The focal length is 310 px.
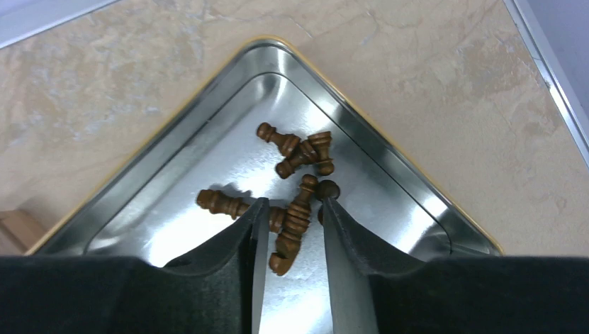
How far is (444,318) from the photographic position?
3.7cm

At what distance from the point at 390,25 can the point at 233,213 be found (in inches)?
6.67

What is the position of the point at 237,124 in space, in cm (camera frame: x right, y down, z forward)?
(-3.8, -2.8, 20.5)

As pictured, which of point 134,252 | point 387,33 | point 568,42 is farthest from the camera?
point 568,42

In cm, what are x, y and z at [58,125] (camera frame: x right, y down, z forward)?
(-15.6, -2.7, 20.4)

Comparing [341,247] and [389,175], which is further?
[389,175]

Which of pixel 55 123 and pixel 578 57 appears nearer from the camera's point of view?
pixel 55 123

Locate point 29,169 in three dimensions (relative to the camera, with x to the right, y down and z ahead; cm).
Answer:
(-17.3, 0.1, 20.1)

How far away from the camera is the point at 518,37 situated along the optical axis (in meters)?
0.22

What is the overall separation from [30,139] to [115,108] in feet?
0.19

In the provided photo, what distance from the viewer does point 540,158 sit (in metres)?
0.22

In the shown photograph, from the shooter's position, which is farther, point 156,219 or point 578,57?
point 578,57

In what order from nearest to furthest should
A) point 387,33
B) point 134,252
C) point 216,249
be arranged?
point 216,249 → point 134,252 → point 387,33

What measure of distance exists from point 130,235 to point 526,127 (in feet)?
0.93

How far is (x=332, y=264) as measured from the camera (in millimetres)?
124

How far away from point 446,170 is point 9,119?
29.5 centimetres

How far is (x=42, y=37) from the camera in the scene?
208 millimetres

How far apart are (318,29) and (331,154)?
0.09 meters

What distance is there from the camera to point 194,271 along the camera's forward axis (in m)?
0.06

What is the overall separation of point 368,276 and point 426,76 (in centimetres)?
19.4

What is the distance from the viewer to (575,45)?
0.24 metres

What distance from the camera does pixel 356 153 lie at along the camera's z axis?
206mm

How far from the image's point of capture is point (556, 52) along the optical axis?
0.785ft
